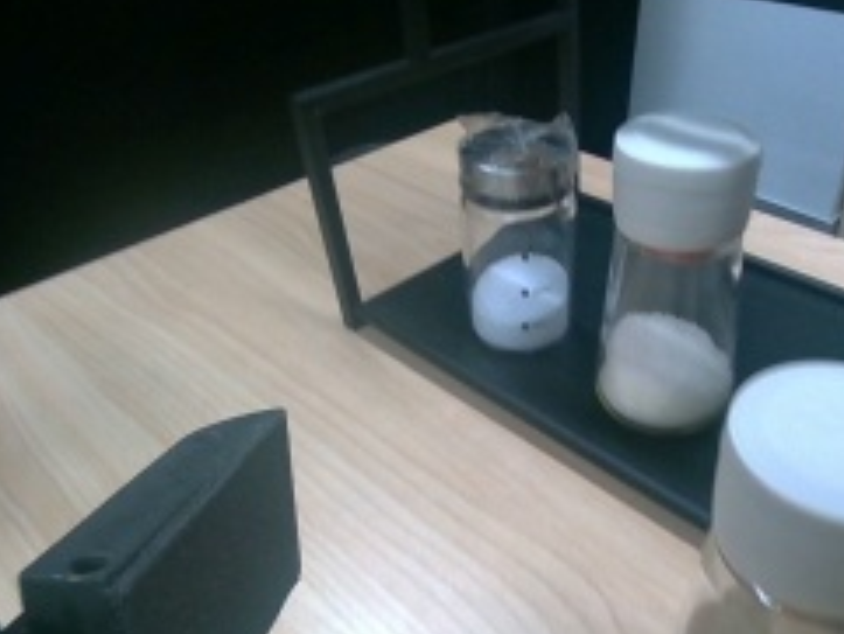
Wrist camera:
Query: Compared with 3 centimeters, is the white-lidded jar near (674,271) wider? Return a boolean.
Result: true
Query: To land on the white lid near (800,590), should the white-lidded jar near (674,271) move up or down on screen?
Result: down
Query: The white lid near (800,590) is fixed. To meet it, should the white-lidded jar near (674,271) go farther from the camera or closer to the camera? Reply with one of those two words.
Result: closer
